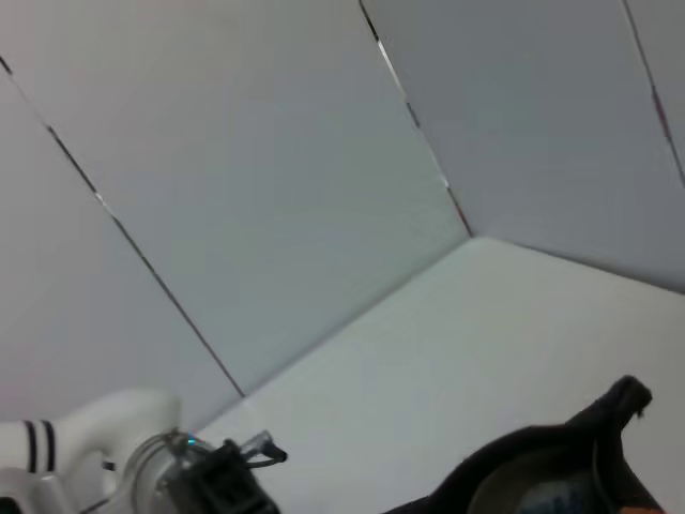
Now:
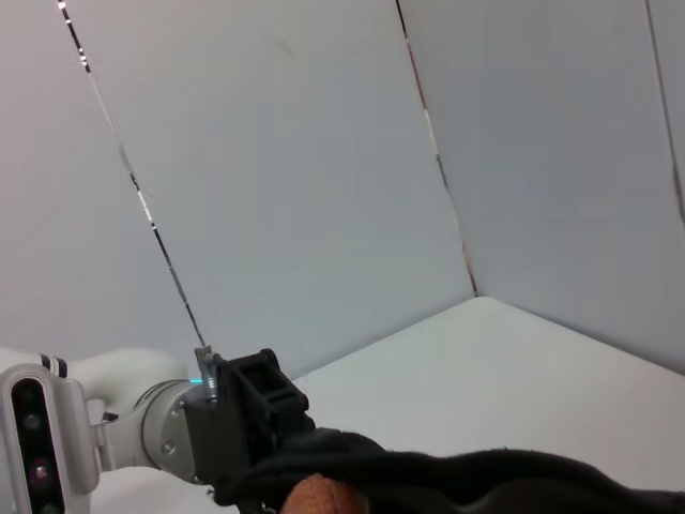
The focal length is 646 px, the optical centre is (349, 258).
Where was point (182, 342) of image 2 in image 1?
[184, 344]
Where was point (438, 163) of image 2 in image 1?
[408, 109]
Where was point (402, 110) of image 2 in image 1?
[359, 62]
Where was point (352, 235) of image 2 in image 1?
[333, 202]
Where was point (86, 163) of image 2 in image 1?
[43, 188]
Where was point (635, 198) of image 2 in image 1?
[613, 125]
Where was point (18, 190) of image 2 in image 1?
out of view
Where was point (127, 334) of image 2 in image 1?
[127, 348]
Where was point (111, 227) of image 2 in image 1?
[85, 247]
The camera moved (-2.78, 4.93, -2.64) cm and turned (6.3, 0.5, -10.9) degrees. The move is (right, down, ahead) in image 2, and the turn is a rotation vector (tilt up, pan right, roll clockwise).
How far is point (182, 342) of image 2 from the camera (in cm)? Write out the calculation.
Same point in image 1: (184, 344)
Lens distortion: small
Without the rotation = (184, 344) rotated by (-6.3, -0.5, 10.9) degrees = (155, 383)
Parallax in y = 383 − 342 = 41 px
Pixels from centre = 383 − 258 = 125 px
Depth = (focal length × move down − pixels from centre × move ahead) / parallax = (646 × 4.93 − 125 × (-2.64)) / 41 = (3184.78 − (-330)) / 41 = 3514.78 / 41 = 85.7 cm
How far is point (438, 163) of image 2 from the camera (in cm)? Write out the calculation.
Same point in image 1: (408, 109)
Lens distortion: small
Without the rotation = (408, 109) rotated by (-6.3, -0.5, 10.9) degrees = (421, 195)
Parallax in y = 195 − 163 = 32 px
Pixels from centre = 195 − 258 = -63 px
Depth = (focal length × move down − pixels from centre × move ahead) / parallax = (646 × 4.93 − (-63) × (-2.64)) / 32 = (3184.78 − 166.32) / 32 = 3018.46 / 32 = 94.3 cm
